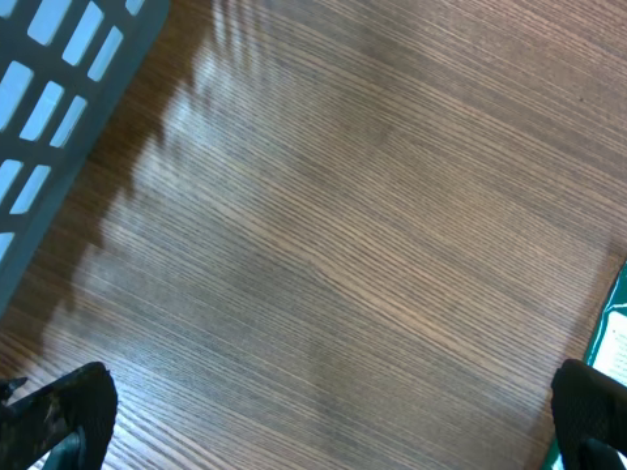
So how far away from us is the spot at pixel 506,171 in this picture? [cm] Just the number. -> 24.8
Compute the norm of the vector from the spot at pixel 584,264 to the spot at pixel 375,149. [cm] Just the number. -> 14.4
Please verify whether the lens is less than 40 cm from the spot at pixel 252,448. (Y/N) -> Y
